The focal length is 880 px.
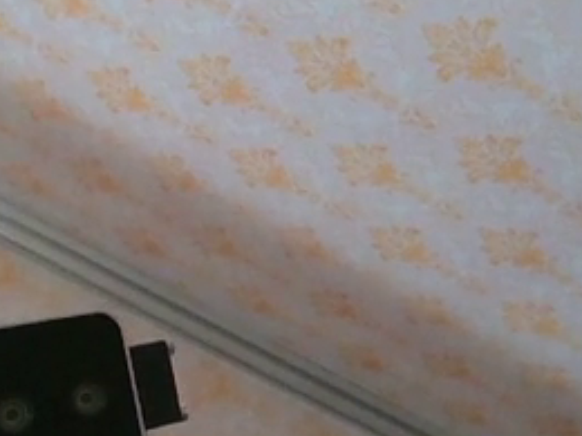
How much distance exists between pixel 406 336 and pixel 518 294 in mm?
151

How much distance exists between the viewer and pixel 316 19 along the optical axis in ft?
1.704

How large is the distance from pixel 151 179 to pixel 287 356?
0.270 m

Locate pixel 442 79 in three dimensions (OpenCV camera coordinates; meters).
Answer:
(0.091, -0.083, 0.521)

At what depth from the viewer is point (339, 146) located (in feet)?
2.006

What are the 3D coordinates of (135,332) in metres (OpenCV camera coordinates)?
(-0.158, 0.116, 0.894)

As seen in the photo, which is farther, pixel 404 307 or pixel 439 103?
pixel 404 307

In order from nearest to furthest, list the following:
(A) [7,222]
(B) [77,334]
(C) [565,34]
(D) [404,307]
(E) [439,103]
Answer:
1. (B) [77,334]
2. (C) [565,34]
3. (E) [439,103]
4. (D) [404,307]
5. (A) [7,222]

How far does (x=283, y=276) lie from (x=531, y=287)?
0.765 ft

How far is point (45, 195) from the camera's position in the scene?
2.769 feet

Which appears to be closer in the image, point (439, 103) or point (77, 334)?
point (77, 334)

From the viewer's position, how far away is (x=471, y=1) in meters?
0.465

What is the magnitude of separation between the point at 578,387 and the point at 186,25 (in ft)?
1.500

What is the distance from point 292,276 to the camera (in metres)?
0.790

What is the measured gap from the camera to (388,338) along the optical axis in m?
0.816

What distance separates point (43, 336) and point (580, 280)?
1.638 ft

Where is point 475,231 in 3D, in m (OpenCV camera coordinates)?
(0.134, 0.010, 0.632)

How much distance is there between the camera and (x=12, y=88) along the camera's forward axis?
713 mm

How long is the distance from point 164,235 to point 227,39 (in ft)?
0.968

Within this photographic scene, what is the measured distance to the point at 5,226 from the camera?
0.879 m

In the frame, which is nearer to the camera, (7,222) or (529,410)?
(529,410)

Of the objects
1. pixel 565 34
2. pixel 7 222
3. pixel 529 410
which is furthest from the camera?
pixel 7 222

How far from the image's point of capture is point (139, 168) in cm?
74.0
